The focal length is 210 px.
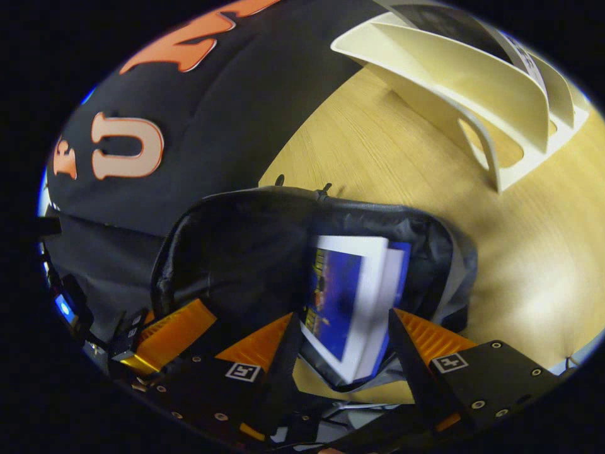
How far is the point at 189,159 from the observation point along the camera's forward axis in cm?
53.1

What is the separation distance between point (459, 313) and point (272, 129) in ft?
2.121

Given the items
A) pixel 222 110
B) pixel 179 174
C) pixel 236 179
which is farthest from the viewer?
pixel 236 179

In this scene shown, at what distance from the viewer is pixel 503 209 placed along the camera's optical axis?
13.3 centimetres

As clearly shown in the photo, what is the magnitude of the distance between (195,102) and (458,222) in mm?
609

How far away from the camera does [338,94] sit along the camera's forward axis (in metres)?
0.428

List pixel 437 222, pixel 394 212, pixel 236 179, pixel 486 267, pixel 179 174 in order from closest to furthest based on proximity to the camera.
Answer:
pixel 486 267
pixel 437 222
pixel 394 212
pixel 179 174
pixel 236 179

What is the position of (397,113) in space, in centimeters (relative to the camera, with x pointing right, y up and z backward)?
(15.5, 22.7, -27.0)

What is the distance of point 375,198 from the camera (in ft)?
0.970

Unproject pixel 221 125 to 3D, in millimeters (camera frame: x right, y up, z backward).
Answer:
(-238, 316, -469)

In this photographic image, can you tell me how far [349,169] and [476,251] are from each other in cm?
26.7

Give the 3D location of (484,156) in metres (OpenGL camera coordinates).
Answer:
(0.206, 0.099, -0.150)

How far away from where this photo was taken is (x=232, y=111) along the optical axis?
1.435 ft

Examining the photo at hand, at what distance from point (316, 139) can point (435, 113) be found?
0.360 m

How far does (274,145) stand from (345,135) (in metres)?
0.306

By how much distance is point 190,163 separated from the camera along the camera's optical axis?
0.546 metres

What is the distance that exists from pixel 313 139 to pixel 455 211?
16.00 inches

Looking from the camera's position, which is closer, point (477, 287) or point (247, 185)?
point (477, 287)

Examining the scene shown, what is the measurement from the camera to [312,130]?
0.495m

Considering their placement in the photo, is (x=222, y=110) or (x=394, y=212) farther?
(x=222, y=110)

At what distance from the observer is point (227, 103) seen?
40.9 cm

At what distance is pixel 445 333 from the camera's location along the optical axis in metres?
0.082

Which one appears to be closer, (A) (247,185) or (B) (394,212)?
(B) (394,212)
